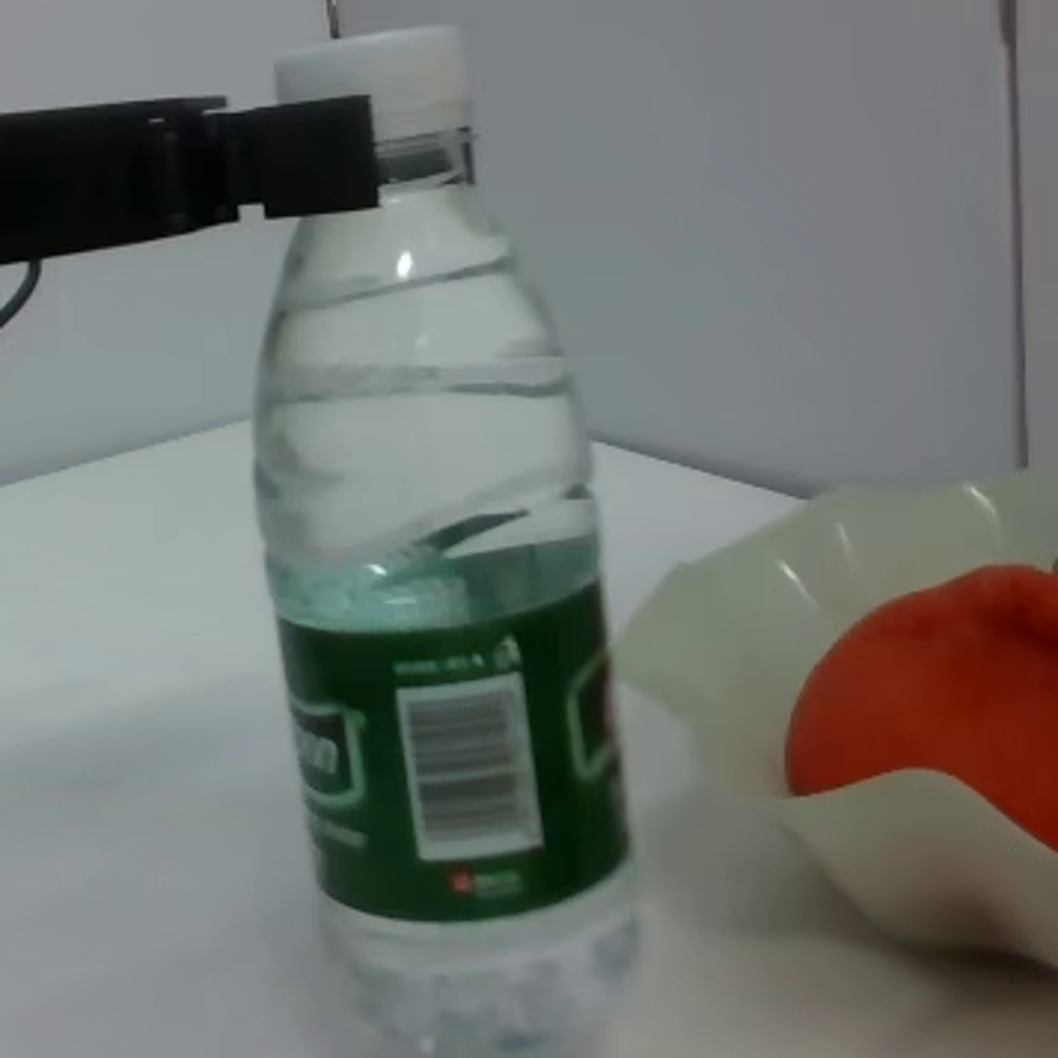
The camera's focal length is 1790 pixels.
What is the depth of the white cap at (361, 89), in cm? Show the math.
Real span: about 3.1 cm
Opposite edges: (284, 101), (464, 75)
Apparent span = sqrt((464 - 284)^2 + (101 - 75)^2) = 182 px
Distance = focal length * real span / apparent span = 1790 * 3.1 / 182 = 30.5 cm
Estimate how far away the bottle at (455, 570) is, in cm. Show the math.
Real span: about 6.0 cm
Opposite edges: (272, 593), (600, 552)
Apparent span = sqrt((600 - 272)^2 + (593 - 552)^2) = 331 px
Distance = focal length * real span / apparent span = 1790 * 6.0 / 331 = 32.4 cm
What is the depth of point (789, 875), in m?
0.427
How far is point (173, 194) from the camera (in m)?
0.297
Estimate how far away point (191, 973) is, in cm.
42.4
